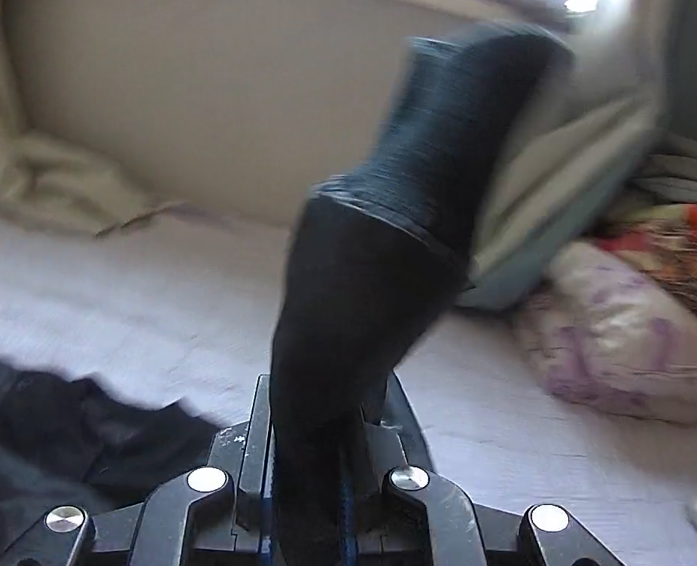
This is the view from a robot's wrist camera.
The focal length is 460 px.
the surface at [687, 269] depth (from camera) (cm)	52.2
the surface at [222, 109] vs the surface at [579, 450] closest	surface at [579, 450]
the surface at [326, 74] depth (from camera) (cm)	82.0
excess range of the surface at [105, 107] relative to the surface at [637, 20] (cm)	28.4
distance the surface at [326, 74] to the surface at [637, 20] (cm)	58.1
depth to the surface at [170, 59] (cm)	80.0
